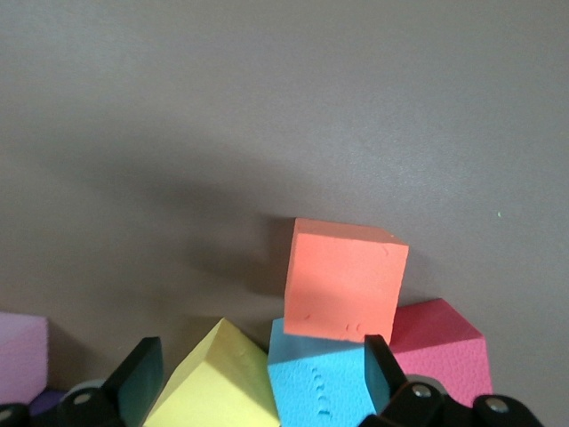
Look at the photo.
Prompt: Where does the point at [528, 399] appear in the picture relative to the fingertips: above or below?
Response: below

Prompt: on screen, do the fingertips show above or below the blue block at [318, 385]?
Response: above

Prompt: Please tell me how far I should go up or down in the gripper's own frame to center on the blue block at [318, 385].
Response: down: 42 millimetres

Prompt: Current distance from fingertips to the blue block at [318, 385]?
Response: 59 millimetres

